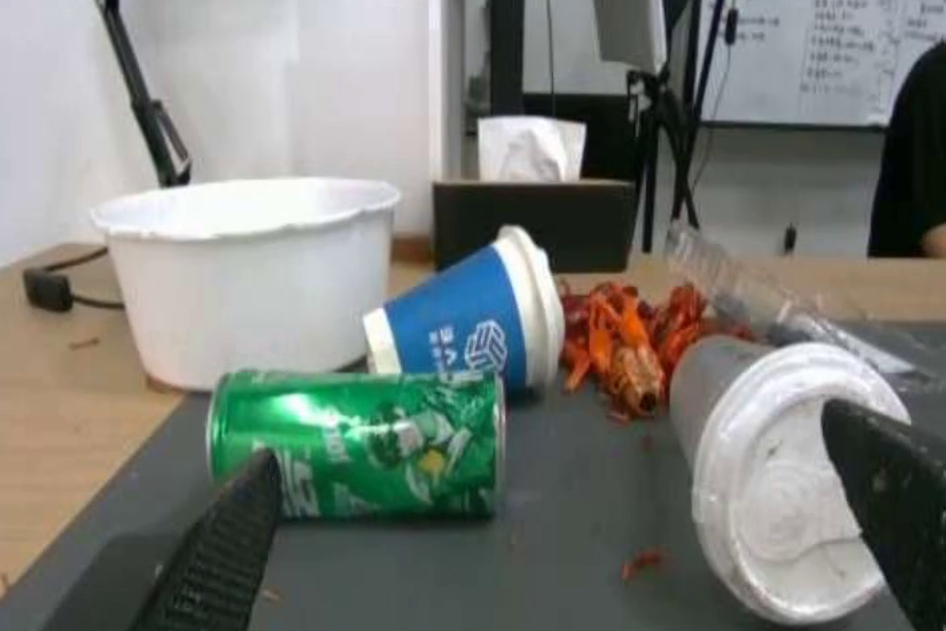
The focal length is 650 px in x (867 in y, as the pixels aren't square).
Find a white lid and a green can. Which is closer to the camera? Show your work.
White lid: at (776, 525), depth ≈ 25.0 cm
Green can: at (366, 445), depth ≈ 30.8 cm
Compare the depths: 25.0 < 30.8
Answer: white lid
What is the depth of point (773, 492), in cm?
24.9
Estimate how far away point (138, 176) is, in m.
0.820
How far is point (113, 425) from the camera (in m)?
0.425
